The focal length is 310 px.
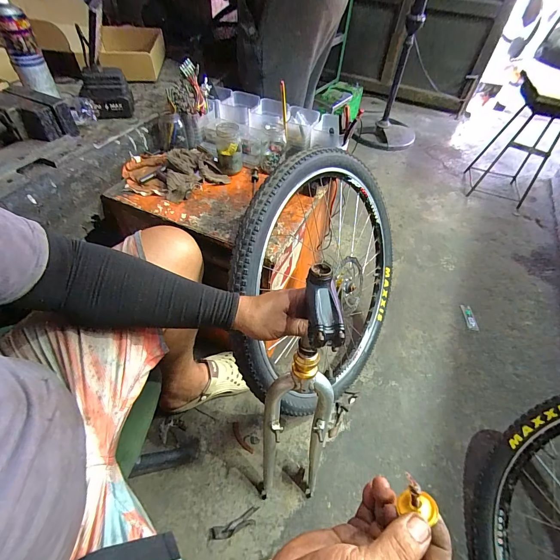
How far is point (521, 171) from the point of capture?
1.783m

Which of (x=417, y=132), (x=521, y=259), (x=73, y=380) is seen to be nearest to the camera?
(x=73, y=380)

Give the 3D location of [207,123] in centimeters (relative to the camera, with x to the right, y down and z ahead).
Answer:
(-19.2, -41.3, 82.9)

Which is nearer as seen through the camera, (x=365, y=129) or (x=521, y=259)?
(x=521, y=259)

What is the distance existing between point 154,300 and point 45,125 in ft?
1.534

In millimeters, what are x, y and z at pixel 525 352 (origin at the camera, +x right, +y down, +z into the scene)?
(827, 244, 1062)

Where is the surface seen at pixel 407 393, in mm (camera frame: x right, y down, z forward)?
(385, 342, 948)

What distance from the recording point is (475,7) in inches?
70.84

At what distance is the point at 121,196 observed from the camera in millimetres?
711

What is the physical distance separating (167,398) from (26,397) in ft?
1.712

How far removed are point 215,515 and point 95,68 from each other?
1.062 metres

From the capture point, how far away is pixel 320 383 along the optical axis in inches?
22.48

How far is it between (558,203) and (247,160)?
1675 millimetres

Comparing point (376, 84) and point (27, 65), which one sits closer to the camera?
point (27, 65)

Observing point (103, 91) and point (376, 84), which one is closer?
point (103, 91)

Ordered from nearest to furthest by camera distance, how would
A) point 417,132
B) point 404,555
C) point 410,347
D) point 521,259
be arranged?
point 404,555
point 410,347
point 521,259
point 417,132

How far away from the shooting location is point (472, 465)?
823 millimetres

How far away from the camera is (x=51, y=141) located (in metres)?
0.634

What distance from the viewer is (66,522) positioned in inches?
12.09

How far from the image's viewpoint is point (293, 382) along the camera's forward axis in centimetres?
56.4

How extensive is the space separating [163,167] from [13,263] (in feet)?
1.625

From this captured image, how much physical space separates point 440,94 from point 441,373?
205.5 centimetres

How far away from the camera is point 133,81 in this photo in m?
0.930
